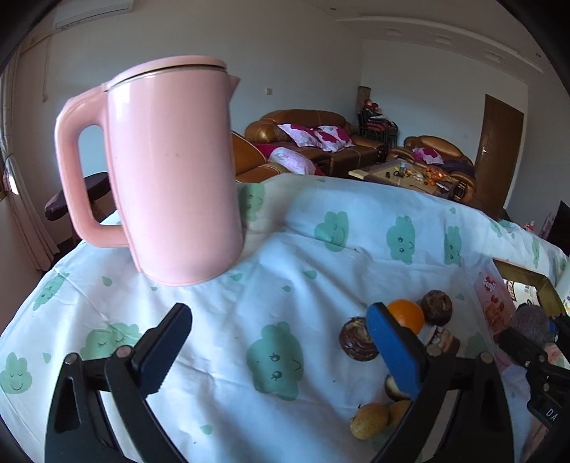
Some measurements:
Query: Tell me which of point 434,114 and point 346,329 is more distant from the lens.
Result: Point 434,114
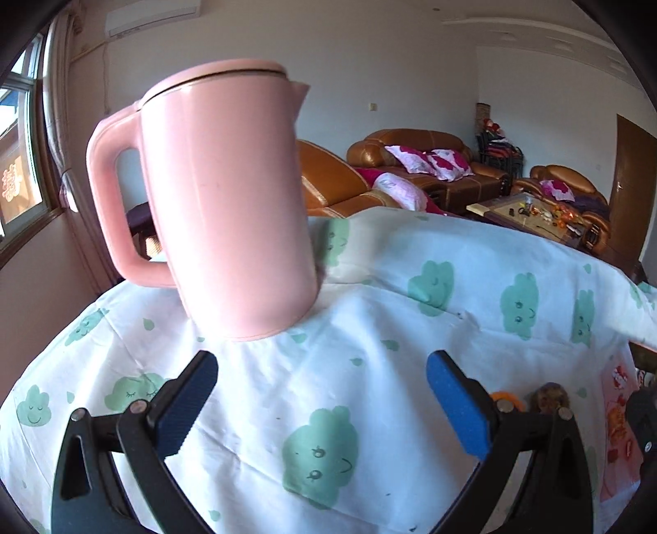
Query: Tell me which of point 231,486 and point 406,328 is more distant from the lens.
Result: Point 406,328
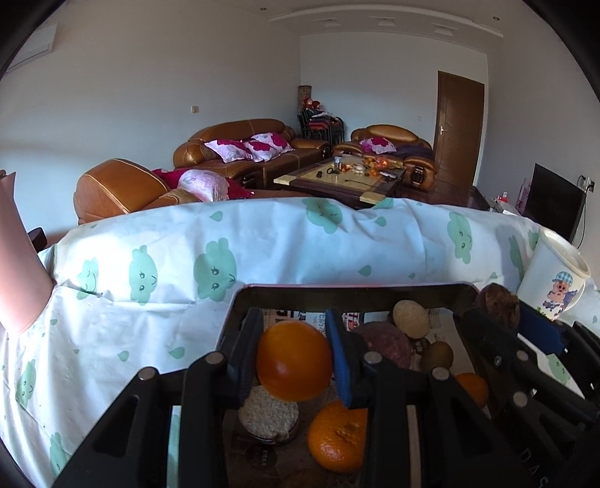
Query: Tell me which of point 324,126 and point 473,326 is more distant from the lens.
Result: Point 324,126
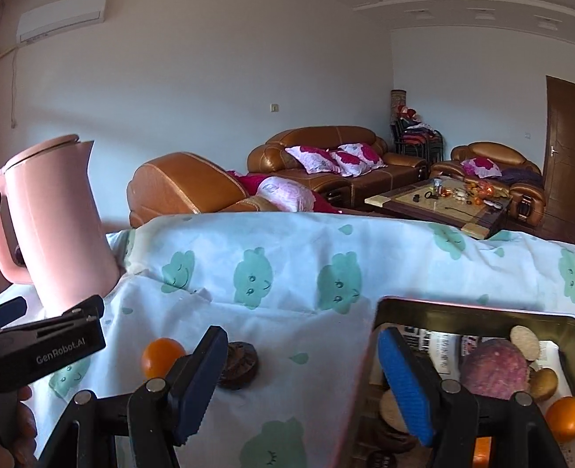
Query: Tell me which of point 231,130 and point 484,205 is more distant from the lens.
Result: Point 231,130
